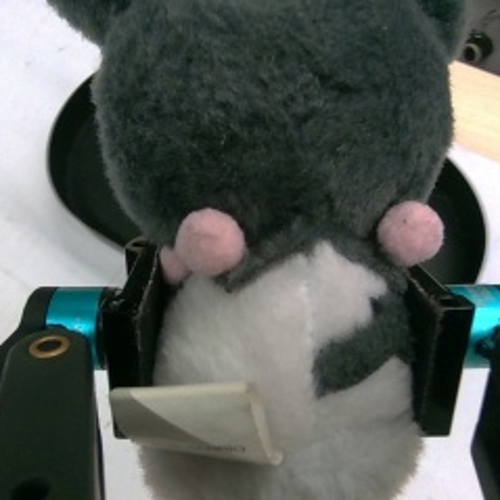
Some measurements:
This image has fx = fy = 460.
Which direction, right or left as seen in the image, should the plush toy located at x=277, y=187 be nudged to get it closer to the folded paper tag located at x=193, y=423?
left
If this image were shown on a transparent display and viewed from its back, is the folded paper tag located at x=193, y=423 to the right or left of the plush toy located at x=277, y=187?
right
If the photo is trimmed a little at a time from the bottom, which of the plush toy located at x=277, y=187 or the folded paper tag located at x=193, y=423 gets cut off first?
the folded paper tag
